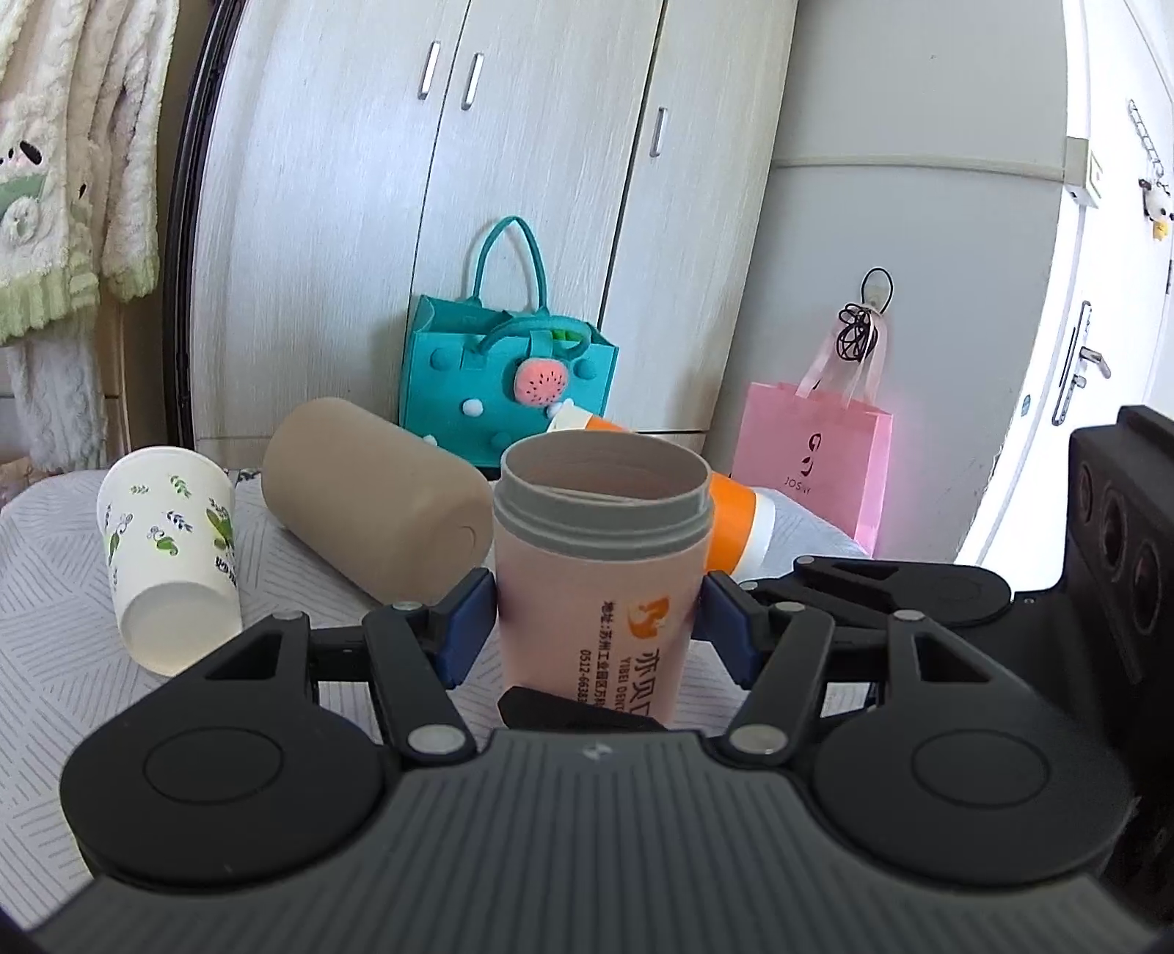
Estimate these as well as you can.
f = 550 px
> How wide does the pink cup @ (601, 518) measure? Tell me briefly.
0.051 metres wide.
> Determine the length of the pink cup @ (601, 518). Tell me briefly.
Around 0.074 metres, longest side.
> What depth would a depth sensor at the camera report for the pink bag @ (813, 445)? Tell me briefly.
0.901 metres, roughly.
